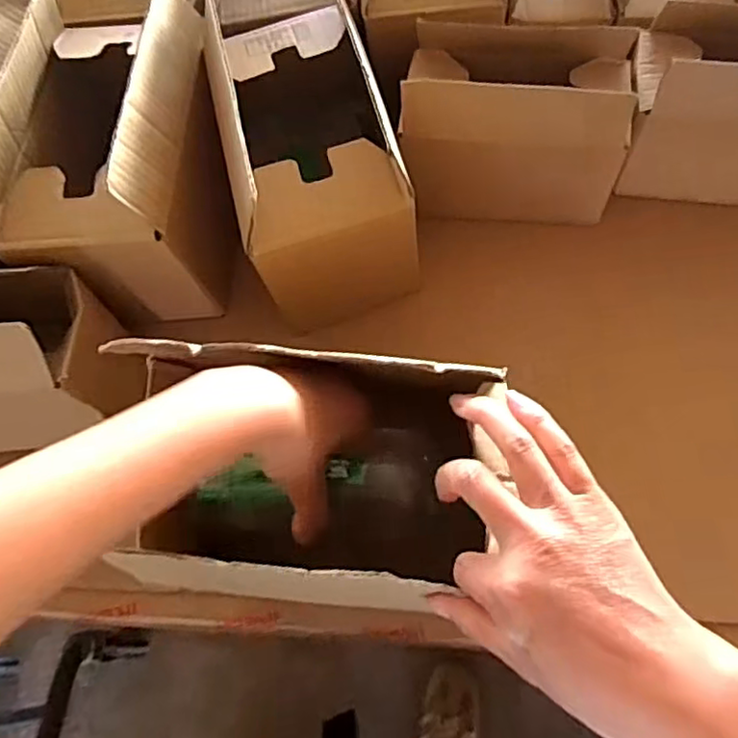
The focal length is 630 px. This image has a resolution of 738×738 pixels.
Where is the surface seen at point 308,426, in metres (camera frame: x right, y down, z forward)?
(-0.029, 0.023, 0.341)

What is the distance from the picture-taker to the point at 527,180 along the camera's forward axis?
523mm

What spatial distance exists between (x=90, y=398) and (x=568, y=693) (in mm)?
367

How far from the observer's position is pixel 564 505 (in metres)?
0.28

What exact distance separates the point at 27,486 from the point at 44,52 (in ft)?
1.37

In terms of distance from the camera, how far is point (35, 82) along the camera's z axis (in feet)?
1.64

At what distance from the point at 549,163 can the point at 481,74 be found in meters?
0.10

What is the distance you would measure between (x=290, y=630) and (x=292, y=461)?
8.78 inches

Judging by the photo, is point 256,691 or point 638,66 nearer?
point 638,66

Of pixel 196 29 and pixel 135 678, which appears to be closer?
pixel 196 29

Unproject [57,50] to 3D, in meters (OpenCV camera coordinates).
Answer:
(-0.269, -0.282, 0.519)

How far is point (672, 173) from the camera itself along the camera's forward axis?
2.007 feet

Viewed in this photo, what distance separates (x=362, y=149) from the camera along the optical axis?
451 mm

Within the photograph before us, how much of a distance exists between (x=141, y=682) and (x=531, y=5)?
1.31 metres

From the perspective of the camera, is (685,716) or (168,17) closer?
(685,716)

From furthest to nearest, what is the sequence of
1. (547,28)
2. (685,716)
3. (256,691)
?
(256,691) → (547,28) → (685,716)

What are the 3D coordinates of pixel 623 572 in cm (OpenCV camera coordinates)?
(10.8, 7.9, 27.5)

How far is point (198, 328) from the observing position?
0.60 m

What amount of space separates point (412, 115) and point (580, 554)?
1.187 ft

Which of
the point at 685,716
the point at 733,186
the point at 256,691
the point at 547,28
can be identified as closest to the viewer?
the point at 685,716

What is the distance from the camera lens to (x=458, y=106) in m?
0.48

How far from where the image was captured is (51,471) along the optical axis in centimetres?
27.3

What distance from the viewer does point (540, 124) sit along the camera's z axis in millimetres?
480
